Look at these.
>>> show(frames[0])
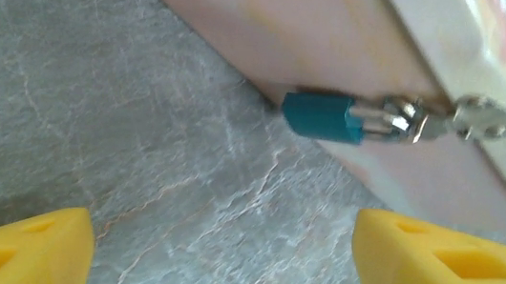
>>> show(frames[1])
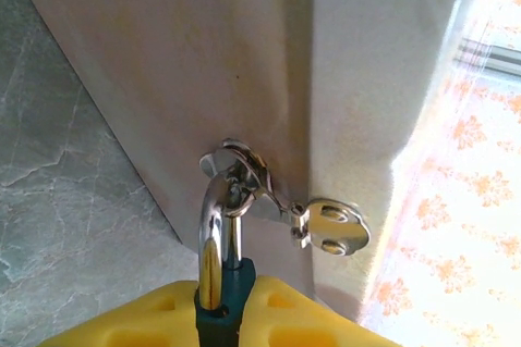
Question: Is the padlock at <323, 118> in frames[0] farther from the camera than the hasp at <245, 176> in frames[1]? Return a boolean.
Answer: True

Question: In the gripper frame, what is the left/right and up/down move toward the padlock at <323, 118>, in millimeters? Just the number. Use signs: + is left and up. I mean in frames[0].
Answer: (-35, 5)

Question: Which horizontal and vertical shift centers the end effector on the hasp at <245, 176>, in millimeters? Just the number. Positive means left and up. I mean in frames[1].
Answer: (-5, 33)

